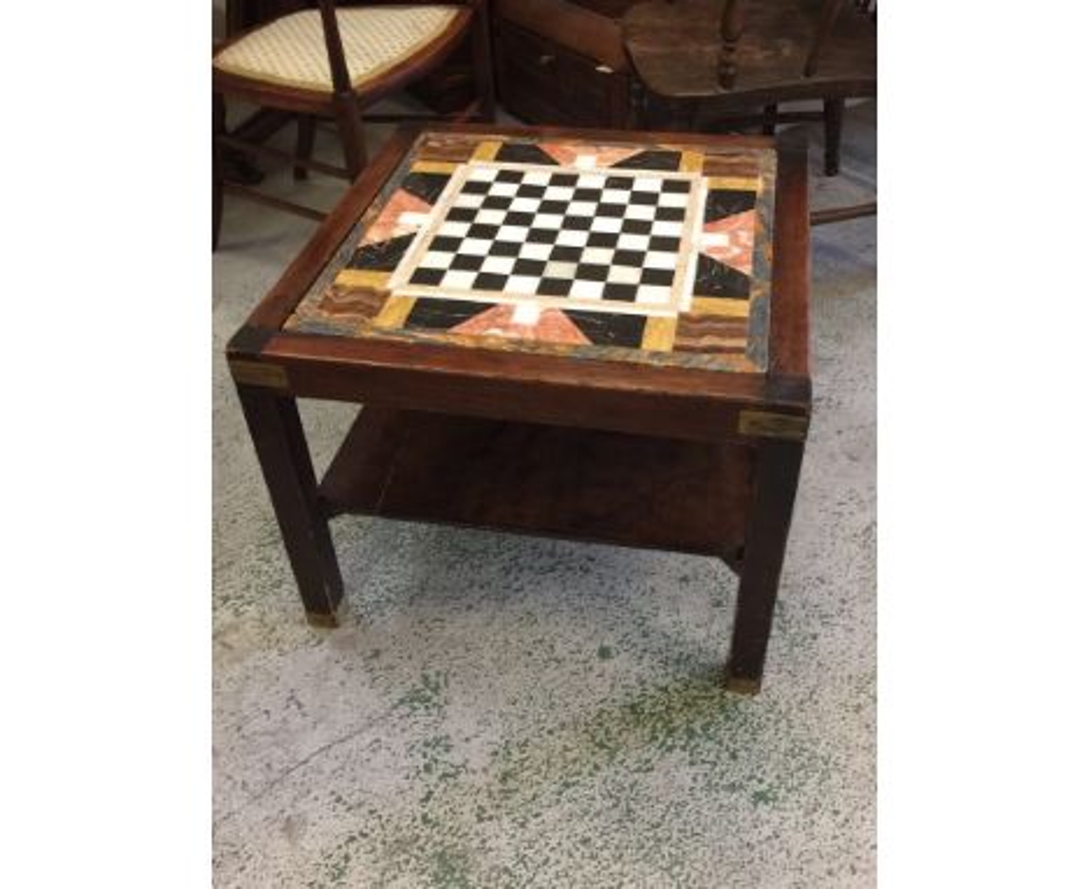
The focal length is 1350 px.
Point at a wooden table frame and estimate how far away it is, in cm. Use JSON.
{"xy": [531, 401], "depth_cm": 133.2}
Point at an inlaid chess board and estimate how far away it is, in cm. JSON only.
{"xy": [561, 254], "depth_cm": 147.3}
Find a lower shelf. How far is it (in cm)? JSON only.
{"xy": [541, 482], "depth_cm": 155.1}
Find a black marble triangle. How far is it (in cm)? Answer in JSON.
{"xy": [610, 326], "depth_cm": 137.1}
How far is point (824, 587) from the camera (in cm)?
164.9
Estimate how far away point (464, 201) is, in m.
1.567
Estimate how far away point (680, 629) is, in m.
1.611
